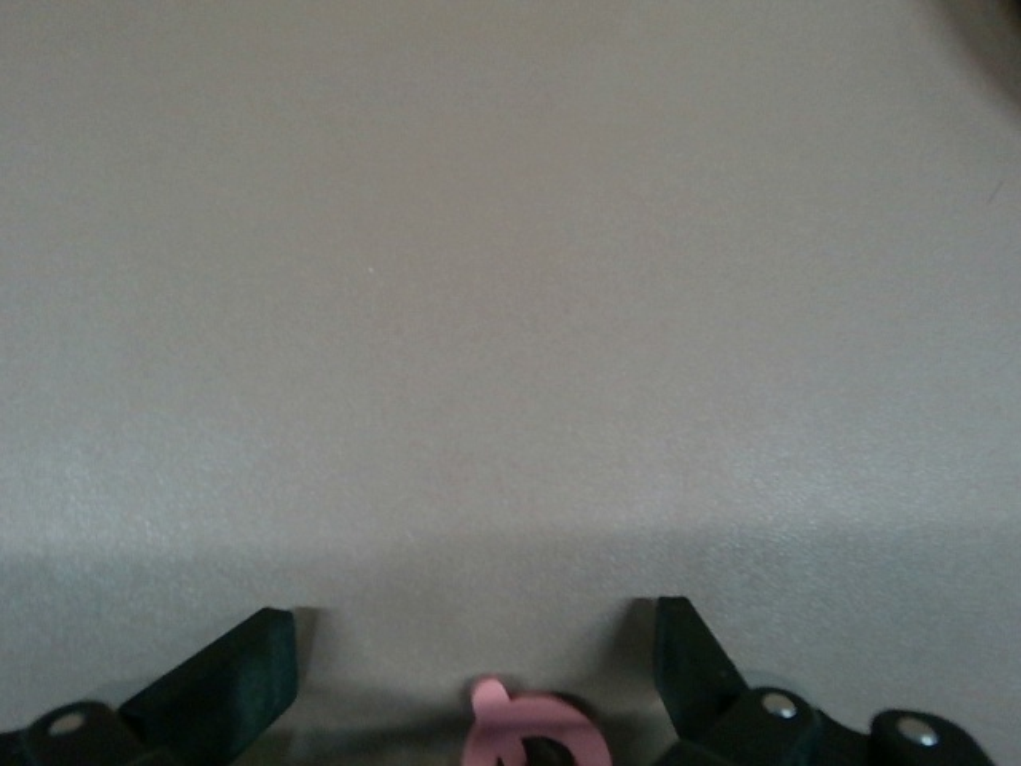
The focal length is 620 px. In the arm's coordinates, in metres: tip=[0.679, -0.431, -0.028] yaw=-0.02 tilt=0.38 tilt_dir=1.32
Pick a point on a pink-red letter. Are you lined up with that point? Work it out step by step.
Pink-red letter: at (535, 731)
Going straight down, the gripper lands at: (476, 623)
Offset right in the image ~ 0.011 m
Offset up in the image ~ -0.019 m
Image right, in the arm's axes = (cos(yaw), sin(yaw)) = (cos(-0.02), sin(-0.02)) = (1.000, -0.020)
Image up, in the arm's axes = (-sin(yaw), cos(yaw)) = (0.020, 1.000)
Move = offset right * image right + offset up * image up = 0.011 * (1.000, -0.020) + (-0.019) * (0.020, 1.000) = (0.011, -0.019) m
Target = tip + move = (0.679, -0.431) + (0.011, -0.019) = (0.690, -0.450) m
Length of the move = sqrt(0.011**2 + (-0.019)**2) = 0.022 m
Lined up (within 0.02 m)? 0.022 >= 0.02, so no
